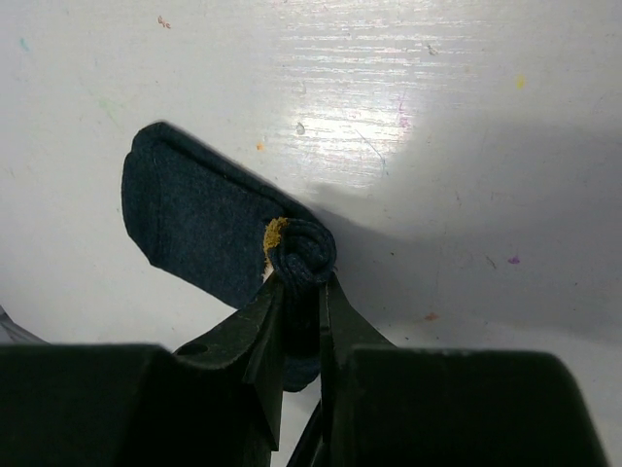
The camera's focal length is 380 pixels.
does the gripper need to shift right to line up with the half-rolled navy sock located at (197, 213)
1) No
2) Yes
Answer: 1
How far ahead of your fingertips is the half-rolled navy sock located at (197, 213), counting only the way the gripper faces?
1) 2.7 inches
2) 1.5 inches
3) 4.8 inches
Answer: 2
